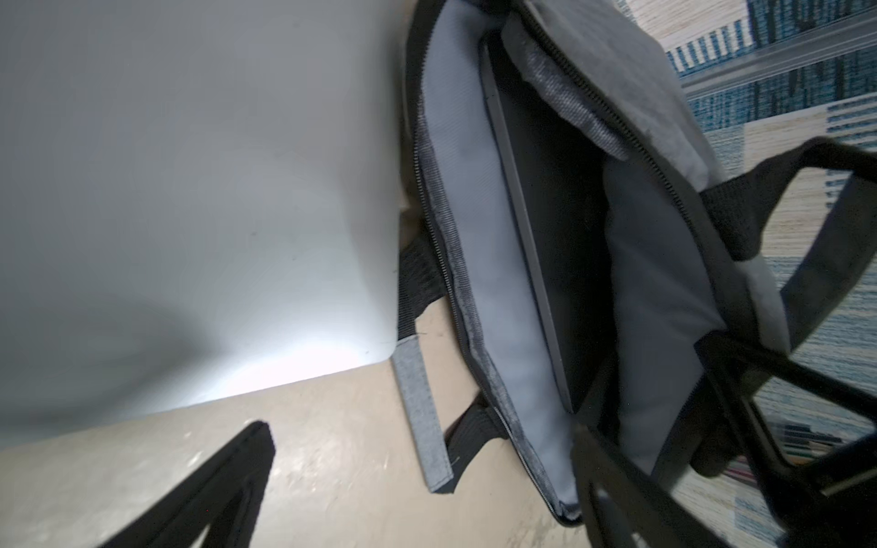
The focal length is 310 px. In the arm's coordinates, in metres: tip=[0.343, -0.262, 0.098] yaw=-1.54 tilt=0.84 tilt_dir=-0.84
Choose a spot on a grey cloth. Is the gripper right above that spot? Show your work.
Grey cloth: pixel (409, 368)
Going straight down, the gripper lands at: (328, 379)
Offset right in the picture ~ 0.050 m
Offset up in the picture ~ -0.003 m
Picture right, in the arm's axes = (cos(yaw), sin(yaw)) = (cos(-1.54), sin(-1.54)) = (0.031, -1.000)
Picture up, in the arm's axes = (-sin(yaw), cos(yaw)) = (1.000, 0.031)
Move = offset right * picture right + offset up * picture up = 0.050 * (0.031, -1.000) + (-0.003) * (1.000, 0.031) = (-0.001, -0.050) m
Target = tip + move = (0.343, -0.262) + (-0.001, -0.050) = (0.342, -0.312) m
Length of the move = sqrt((-0.001)**2 + (-0.050)**2) = 0.050 m
Lined up (within 0.02 m)? 0.050 >= 0.02, so no
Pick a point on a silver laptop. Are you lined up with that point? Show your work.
Silver laptop: pixel (199, 126)
Going straight down, the gripper lands at: (328, 379)
Offset right in the picture ~ -0.055 m
Offset up in the picture ~ 0.100 m
Picture right, in the arm's axes = (cos(yaw), sin(yaw)) = (cos(-1.54), sin(-1.54)) = (0.031, -1.000)
Picture up, in the arm's axes = (-sin(yaw), cos(yaw)) = (1.000, 0.031)
Move = offset right * picture right + offset up * picture up = -0.055 * (0.031, -1.000) + 0.100 * (1.000, 0.031) = (0.098, 0.058) m
Target = tip + move = (0.343, -0.262) + (0.098, 0.058) = (0.441, -0.204) m
Length of the move = sqrt(0.098**2 + 0.058**2) = 0.114 m
Lined up (within 0.02 m)? 0.114 >= 0.02, so no
